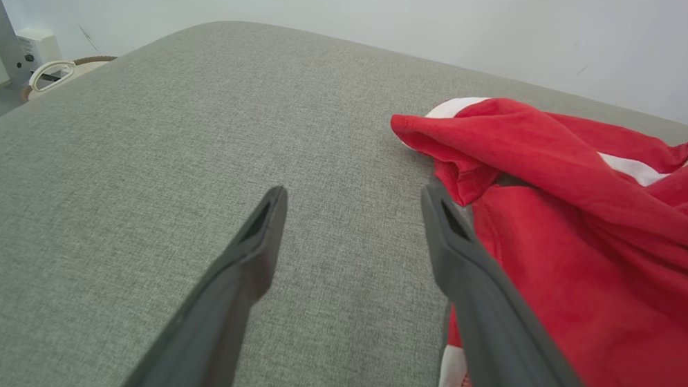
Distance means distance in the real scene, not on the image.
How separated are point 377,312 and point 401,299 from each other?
0.047 feet

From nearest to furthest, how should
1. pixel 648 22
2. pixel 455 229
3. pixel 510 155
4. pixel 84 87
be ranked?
pixel 455 229
pixel 510 155
pixel 84 87
pixel 648 22

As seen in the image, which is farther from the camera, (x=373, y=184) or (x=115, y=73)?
(x=115, y=73)

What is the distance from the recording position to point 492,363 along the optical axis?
6.1 cm

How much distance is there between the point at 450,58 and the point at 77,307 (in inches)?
23.90

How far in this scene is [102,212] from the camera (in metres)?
0.187

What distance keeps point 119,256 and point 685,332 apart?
0.948ft

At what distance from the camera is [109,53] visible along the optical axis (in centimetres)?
72.9

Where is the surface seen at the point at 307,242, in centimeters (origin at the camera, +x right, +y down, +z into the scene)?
(-2.0, 2.7, 18.6)

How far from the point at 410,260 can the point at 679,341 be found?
0.134 meters

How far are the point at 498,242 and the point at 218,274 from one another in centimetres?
15.9

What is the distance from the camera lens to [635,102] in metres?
0.550

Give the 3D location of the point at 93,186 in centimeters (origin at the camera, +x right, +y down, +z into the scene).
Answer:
(-15.1, -0.4, 19.9)

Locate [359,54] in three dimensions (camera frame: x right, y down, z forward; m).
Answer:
(0.019, -0.163, 0.385)

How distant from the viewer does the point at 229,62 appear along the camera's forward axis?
32.7 cm

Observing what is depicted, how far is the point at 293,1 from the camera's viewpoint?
586mm

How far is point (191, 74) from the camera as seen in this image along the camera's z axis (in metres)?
0.302

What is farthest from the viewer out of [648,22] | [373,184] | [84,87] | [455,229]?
[648,22]

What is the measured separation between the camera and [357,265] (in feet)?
0.591

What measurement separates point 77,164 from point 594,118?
449 millimetres

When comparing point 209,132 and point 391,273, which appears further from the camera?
point 209,132

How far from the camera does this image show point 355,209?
0.203 metres

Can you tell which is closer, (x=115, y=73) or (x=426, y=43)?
(x=115, y=73)
